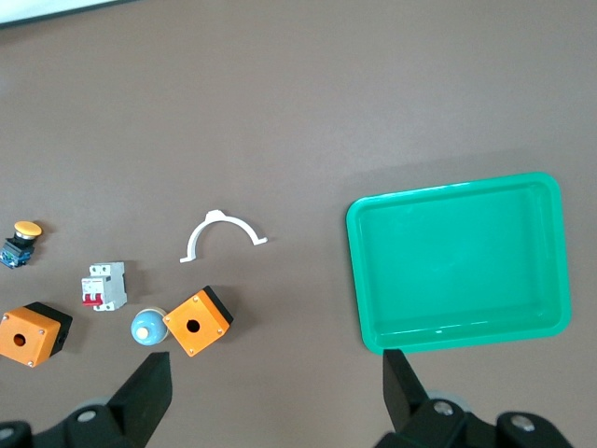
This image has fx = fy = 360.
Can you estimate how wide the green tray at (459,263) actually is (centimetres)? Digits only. 33.1
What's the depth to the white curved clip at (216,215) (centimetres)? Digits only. 60.3
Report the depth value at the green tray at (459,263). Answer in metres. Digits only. 0.598
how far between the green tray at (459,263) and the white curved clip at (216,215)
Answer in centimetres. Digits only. 41.2
